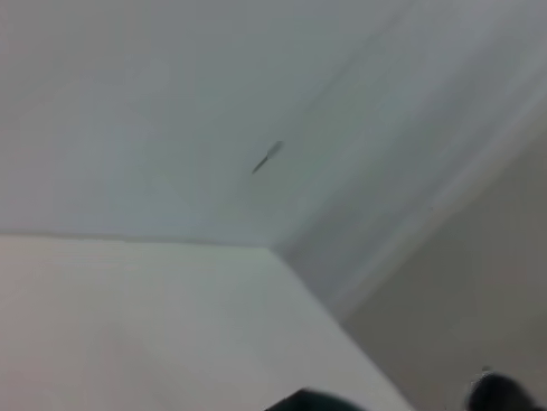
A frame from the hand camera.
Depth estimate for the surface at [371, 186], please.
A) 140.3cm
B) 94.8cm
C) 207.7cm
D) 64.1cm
B
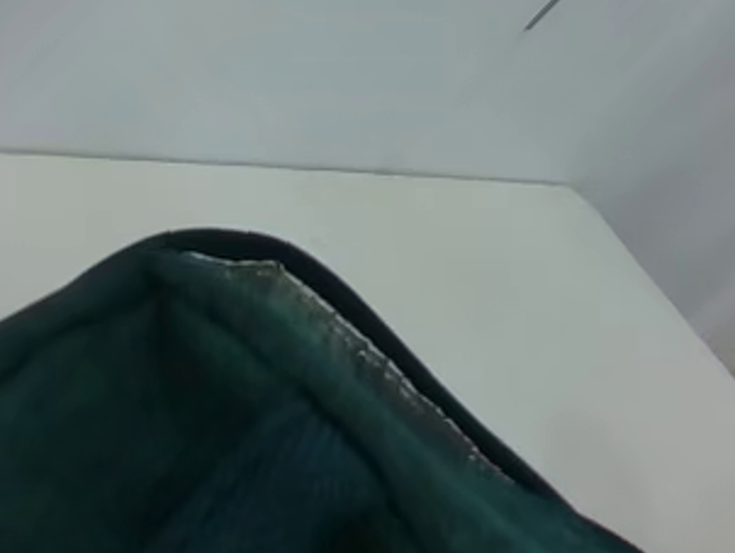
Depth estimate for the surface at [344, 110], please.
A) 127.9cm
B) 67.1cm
B
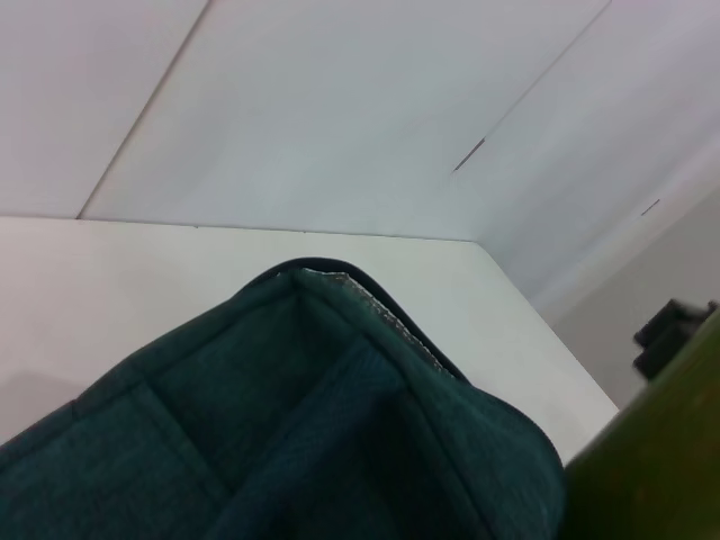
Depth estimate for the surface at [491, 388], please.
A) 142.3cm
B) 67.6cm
B
